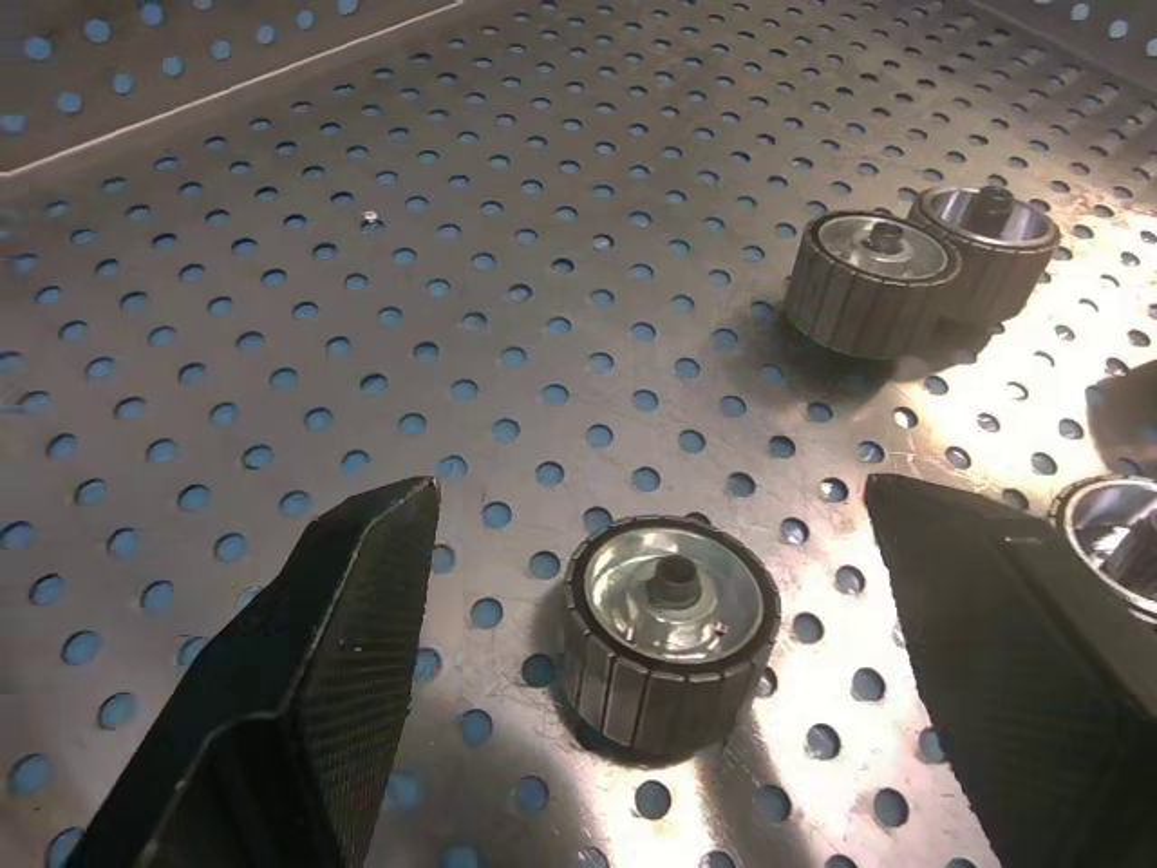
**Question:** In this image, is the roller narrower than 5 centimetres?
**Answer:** Yep

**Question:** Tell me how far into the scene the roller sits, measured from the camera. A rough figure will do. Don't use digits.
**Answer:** Eleven centimetres

